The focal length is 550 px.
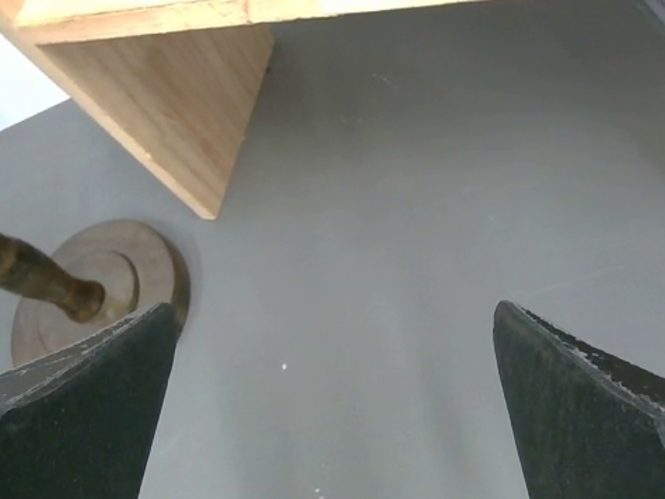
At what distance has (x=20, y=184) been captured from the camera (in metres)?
0.567

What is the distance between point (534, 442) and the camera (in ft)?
0.388

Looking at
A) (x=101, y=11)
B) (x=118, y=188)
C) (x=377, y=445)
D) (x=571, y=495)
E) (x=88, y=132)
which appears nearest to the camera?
(x=571, y=495)

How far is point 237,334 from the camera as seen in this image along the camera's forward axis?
411 mm

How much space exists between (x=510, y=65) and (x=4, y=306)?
0.487m

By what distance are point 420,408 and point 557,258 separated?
5.23 inches

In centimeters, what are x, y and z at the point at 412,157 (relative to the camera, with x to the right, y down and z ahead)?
(6.3, -7.2, 42.8)

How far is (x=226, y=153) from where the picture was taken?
0.468 meters

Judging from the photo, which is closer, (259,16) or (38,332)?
(259,16)

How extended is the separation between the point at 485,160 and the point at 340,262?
0.132 m

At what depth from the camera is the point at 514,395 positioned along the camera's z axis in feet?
0.429

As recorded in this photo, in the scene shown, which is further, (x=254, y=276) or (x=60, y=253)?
(x=60, y=253)

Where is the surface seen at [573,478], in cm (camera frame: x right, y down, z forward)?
(4.4, 4.2, 9.8)

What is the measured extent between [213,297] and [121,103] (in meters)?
0.160

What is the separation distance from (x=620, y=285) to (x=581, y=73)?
174 mm

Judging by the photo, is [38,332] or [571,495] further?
[38,332]

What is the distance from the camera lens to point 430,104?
0.444 meters

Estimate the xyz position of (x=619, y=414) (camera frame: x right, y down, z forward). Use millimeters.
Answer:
(44, 25, 82)

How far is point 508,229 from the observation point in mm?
376

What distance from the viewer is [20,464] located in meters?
0.079

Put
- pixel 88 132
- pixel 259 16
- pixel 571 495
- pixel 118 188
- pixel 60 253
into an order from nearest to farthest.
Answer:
pixel 571 495 < pixel 259 16 < pixel 60 253 < pixel 118 188 < pixel 88 132

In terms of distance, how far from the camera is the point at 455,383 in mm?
345

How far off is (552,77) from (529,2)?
8.7 centimetres
